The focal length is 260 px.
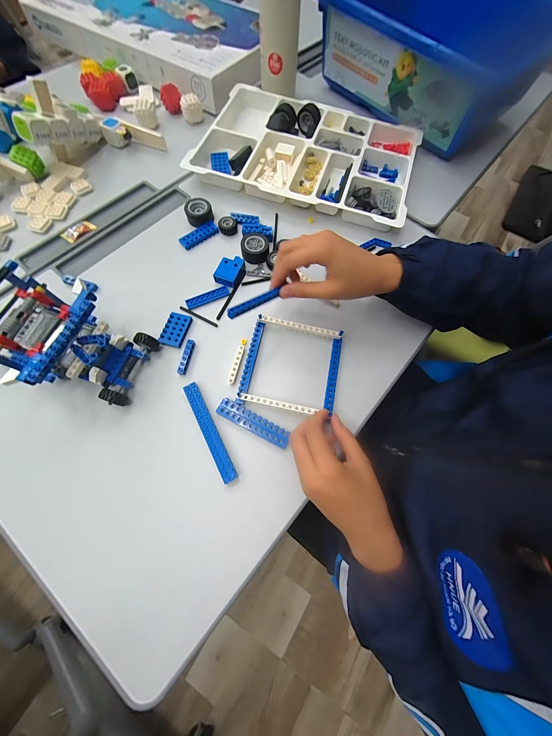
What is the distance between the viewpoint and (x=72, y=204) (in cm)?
44.3

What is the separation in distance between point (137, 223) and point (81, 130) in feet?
0.599

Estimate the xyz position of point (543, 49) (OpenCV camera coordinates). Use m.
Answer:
(0.430, -0.510, 0.398)

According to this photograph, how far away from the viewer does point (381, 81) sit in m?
0.490

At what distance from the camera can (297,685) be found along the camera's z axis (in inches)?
26.69

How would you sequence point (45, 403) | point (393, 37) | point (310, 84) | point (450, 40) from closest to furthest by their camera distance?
point (45, 403) → point (450, 40) → point (393, 37) → point (310, 84)

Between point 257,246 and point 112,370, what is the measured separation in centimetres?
26.6

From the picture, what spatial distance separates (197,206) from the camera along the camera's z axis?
42.5cm

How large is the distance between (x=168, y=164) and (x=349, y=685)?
4.320 ft

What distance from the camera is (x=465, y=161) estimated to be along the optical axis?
0.512 metres

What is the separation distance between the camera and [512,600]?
0.177 m

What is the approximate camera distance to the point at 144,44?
1.718 ft

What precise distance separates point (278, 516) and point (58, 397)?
0.987 feet

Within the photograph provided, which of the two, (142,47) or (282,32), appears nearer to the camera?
(282,32)

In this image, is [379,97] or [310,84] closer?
[379,97]

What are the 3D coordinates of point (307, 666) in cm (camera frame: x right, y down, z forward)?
(8.7, 81.2, 70.2)

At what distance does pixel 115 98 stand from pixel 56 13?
0.233 m

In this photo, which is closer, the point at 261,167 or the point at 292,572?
the point at 261,167

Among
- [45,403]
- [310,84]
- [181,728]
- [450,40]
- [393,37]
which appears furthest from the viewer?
[181,728]

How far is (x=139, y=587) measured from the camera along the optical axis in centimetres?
27.4

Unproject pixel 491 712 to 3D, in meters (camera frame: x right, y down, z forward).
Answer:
(0.143, 0.227, 0.165)

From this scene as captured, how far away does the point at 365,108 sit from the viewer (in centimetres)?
54.6

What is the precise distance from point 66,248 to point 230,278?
0.264m
